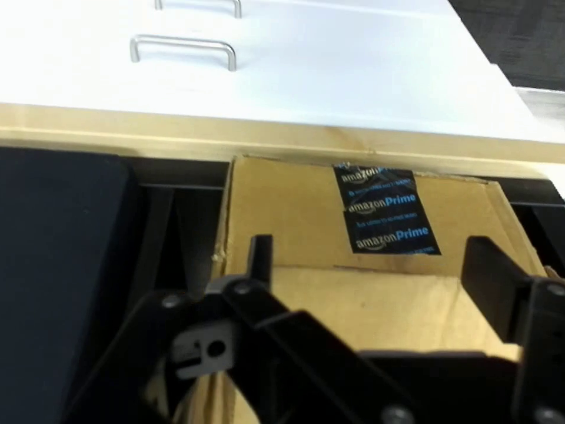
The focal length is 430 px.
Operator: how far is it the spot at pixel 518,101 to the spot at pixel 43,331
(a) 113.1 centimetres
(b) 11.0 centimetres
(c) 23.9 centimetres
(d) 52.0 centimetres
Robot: (d)
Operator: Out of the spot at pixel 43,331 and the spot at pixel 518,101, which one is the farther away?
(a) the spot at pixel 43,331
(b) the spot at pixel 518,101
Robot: (b)
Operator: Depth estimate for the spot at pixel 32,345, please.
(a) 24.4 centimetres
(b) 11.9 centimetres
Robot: (a)
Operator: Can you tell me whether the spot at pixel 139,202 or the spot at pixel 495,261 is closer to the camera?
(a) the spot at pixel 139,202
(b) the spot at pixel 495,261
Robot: (b)
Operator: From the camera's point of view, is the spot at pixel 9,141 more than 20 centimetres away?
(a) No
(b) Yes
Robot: (b)
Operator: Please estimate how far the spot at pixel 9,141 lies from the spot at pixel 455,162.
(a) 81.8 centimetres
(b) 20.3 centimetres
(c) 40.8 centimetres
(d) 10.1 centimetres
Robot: (c)
